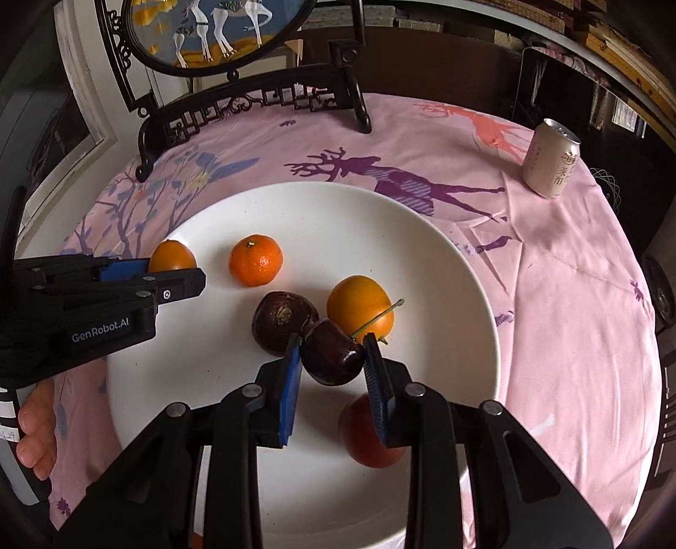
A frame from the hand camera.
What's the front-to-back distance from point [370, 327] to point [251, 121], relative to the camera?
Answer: 24.4cm
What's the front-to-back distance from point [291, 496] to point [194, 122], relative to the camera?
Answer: 23.3cm
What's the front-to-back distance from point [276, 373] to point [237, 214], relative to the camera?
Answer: 11.2cm
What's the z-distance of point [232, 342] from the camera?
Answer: 16.1cm
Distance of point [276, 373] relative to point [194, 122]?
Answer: 44.2cm
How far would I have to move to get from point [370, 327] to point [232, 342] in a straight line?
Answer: 9.3cm
